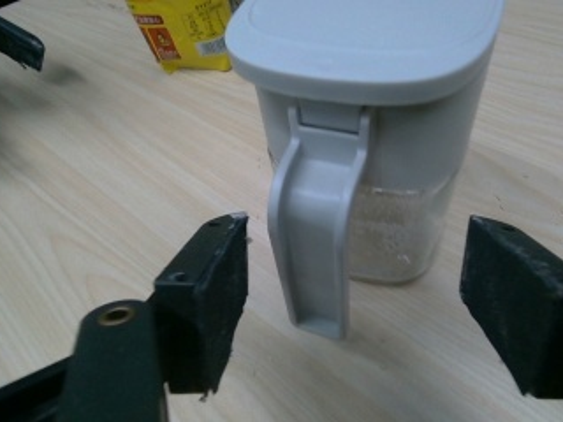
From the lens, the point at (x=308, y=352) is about 6.3 inches away.
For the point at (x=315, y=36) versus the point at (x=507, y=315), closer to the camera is the point at (x=507, y=315).
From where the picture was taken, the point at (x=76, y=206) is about 9.4 inches away.
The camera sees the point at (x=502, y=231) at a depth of 3.2 inches.
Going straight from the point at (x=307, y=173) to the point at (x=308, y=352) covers 3.5 inches.
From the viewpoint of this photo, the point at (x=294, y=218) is 4.3 inches away.
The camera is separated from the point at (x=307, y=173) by 4.3 inches.
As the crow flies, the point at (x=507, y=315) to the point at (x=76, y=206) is 9.2 inches.
